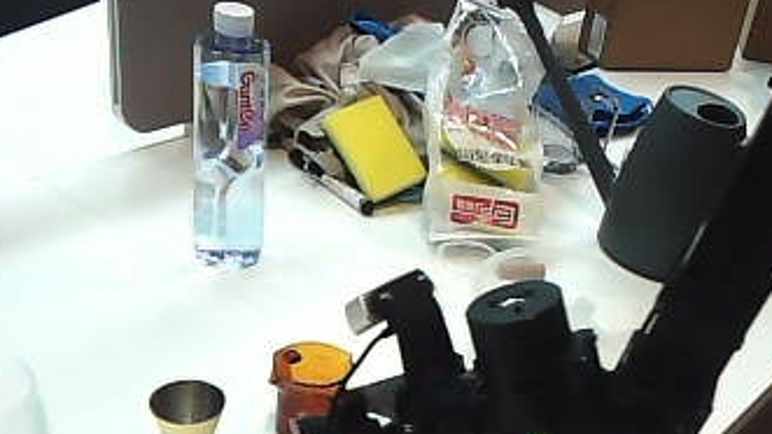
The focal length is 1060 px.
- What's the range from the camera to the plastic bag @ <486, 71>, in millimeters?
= 1138
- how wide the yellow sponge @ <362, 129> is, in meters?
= 0.069
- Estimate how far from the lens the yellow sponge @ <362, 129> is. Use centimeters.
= 112.0
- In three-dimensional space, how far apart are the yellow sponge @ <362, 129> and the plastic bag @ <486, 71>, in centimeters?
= 14.8
